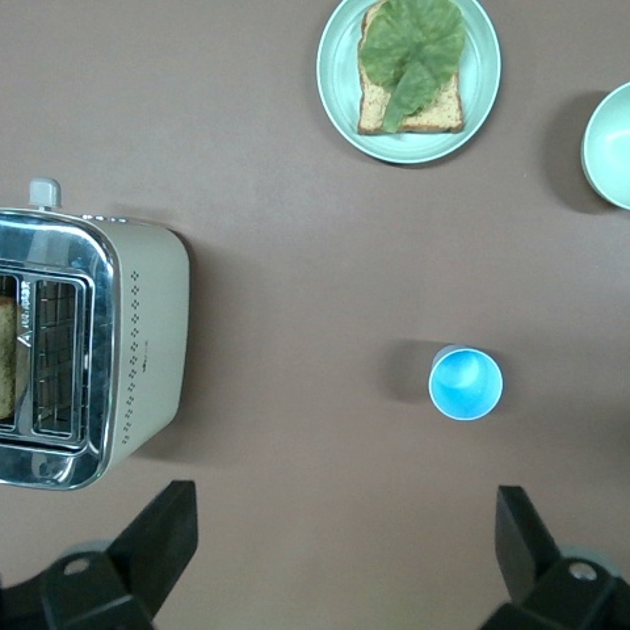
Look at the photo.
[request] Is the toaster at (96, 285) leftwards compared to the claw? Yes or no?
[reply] yes
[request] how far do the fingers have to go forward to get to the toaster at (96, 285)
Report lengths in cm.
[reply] about 27.7 centimeters
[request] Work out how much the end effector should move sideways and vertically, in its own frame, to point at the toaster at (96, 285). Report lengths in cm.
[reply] 23.3 centimeters left, 6.9 centimeters up
